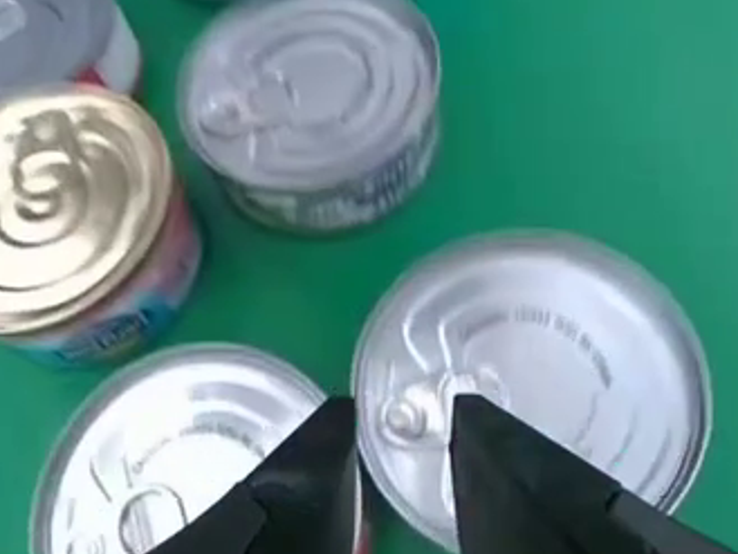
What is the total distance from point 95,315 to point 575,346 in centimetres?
13.1

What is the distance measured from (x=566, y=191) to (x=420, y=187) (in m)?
0.047

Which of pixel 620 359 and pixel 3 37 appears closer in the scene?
pixel 620 359

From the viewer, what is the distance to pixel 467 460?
0.304 feet

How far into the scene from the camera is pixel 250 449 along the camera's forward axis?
7.23 inches

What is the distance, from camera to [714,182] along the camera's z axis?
232 mm

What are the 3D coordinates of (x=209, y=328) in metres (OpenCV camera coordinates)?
(-0.052, 0.017, 0.234)

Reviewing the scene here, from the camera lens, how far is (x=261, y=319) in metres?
0.233

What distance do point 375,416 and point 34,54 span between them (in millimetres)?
188

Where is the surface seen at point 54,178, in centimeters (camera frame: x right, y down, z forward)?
(-9.5, -3.0, 21.7)

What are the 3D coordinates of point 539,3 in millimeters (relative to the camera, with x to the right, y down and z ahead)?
(63, -102, 277)

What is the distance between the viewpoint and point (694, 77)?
251 mm

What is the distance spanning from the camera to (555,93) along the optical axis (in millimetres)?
256

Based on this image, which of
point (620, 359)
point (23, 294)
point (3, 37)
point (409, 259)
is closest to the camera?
point (620, 359)

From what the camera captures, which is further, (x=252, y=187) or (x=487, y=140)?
(x=487, y=140)

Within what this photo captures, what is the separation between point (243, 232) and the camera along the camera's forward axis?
0.817 ft

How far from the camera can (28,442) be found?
225 millimetres

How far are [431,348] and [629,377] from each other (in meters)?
0.048

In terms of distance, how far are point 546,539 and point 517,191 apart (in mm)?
181

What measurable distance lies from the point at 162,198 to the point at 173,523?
91 millimetres

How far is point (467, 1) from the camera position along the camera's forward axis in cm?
28.2

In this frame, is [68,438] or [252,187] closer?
[68,438]

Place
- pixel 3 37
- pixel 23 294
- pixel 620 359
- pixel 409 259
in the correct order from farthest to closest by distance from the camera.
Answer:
1. pixel 3 37
2. pixel 409 259
3. pixel 23 294
4. pixel 620 359
